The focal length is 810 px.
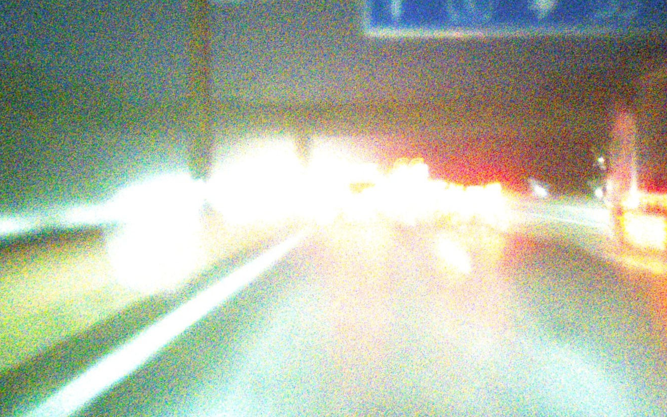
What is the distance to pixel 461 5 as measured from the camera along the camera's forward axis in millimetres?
20263

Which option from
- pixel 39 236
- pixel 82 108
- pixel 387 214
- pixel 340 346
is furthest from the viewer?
pixel 82 108

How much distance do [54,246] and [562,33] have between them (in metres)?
15.2

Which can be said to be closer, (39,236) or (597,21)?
(39,236)

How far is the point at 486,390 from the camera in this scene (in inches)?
236

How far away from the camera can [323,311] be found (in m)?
9.89

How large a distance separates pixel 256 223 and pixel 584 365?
16.5 metres

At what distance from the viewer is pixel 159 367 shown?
274 inches

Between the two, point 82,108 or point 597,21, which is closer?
point 597,21

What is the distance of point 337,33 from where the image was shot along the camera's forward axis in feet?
67.6

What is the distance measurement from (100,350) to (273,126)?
160ft

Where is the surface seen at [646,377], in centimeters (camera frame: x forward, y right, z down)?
(644, 252, 131)

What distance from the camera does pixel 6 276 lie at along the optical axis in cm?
726

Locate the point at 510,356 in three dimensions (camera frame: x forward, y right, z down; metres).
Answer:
(7.12, 1.56, 1.25)

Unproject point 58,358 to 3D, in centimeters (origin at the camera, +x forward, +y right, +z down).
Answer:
(727, -237, 123)

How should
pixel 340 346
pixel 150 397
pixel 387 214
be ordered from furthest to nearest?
pixel 387 214 → pixel 340 346 → pixel 150 397

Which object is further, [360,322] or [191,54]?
[191,54]

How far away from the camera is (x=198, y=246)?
1513 centimetres

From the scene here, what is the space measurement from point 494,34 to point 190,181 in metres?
8.49

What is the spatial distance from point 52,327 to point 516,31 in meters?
15.3

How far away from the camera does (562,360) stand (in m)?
6.96

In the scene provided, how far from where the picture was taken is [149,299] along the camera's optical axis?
10.8 m

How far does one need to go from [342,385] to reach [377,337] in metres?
1.77
